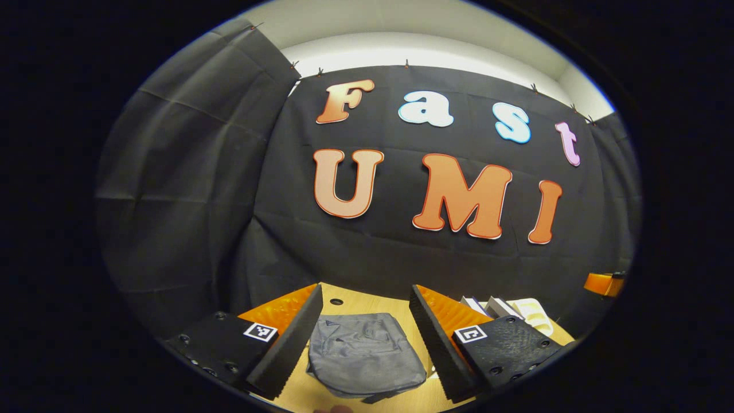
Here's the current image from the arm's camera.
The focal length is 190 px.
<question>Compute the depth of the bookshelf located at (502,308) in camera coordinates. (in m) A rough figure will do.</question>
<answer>About 0.30 m from the camera.</answer>
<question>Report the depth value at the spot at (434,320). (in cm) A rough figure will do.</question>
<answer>I'd estimate 8 cm.</answer>
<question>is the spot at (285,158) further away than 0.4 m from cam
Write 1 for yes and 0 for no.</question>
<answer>1</answer>
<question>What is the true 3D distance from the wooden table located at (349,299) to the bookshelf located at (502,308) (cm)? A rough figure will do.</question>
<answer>I'd say 60 cm.</answer>
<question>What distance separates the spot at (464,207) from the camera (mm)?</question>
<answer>Maybe 630 mm.</answer>
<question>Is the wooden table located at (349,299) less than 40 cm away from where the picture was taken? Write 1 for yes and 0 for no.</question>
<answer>0</answer>
